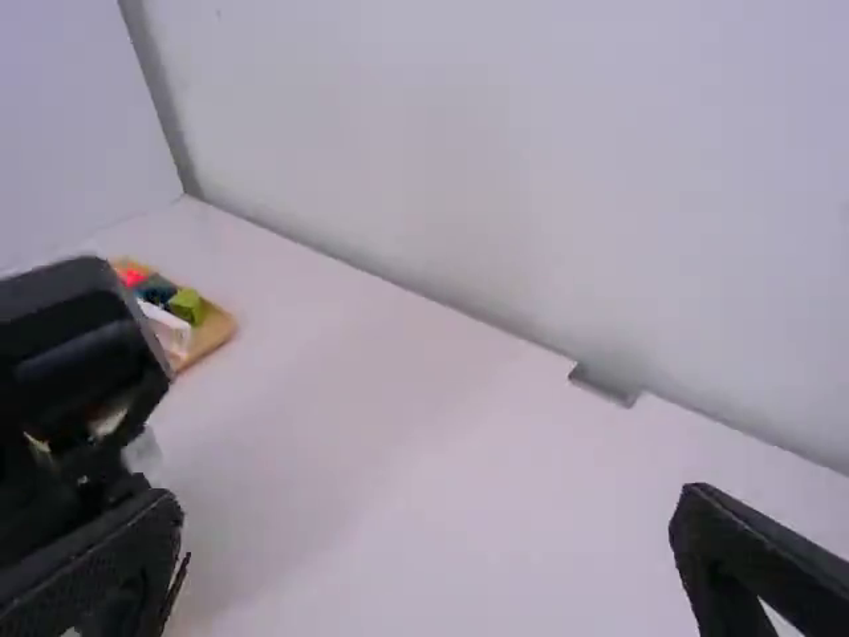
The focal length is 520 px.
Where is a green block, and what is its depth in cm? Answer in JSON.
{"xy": [187, 304], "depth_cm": 57.6}
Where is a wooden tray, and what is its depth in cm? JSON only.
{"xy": [216, 331], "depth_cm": 58.0}
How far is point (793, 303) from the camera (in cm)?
39.6
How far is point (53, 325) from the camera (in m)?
0.207
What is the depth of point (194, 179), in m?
0.894
